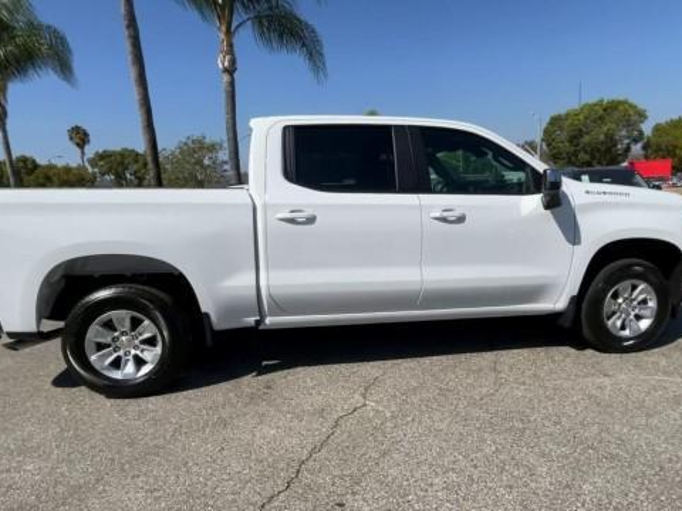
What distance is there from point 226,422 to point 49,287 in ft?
4.97

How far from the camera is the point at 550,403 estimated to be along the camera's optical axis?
10.8ft

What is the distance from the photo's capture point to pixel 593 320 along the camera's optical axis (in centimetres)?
410

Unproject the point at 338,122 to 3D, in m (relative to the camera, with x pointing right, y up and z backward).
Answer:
(-0.02, 0.99, -3.75)

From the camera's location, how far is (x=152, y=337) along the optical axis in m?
3.50

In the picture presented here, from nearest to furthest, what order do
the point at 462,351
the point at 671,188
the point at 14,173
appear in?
1. the point at 462,351
2. the point at 14,173
3. the point at 671,188

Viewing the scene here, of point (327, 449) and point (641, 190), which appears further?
point (641, 190)

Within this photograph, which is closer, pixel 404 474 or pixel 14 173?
pixel 404 474

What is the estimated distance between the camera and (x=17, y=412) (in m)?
3.28

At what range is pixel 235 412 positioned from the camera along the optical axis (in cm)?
324

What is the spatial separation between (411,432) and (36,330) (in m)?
2.57

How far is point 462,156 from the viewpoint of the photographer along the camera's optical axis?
396cm

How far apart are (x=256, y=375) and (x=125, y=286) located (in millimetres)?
1187

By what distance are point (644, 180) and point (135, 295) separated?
12.2m

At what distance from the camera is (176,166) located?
20.0 metres

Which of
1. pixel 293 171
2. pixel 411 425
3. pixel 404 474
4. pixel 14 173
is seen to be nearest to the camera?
pixel 404 474

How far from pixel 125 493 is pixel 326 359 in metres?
2.00

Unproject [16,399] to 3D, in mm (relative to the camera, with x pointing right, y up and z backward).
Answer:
(-2313, -1027, -3479)

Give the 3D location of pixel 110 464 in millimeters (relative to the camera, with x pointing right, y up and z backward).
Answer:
(-1246, -1130, -2659)

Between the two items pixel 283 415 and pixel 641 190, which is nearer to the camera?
pixel 283 415

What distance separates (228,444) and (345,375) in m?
1.19

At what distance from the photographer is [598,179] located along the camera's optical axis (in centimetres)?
1135

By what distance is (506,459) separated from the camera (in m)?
2.68
